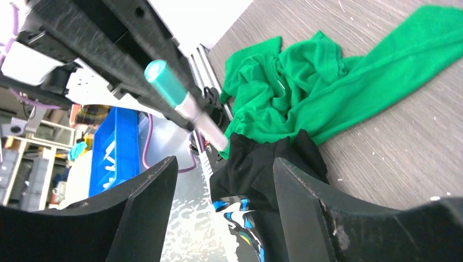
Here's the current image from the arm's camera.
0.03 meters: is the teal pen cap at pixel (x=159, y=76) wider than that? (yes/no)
No

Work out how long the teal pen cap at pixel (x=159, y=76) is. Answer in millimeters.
Approx. 30 millimeters

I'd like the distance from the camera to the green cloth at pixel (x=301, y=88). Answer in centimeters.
Approx. 40.5 centimeters

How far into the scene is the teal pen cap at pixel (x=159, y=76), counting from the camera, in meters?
Approx. 0.127 meters

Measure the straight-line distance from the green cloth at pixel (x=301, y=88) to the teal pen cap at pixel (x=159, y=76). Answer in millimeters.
Approx. 325 millimeters

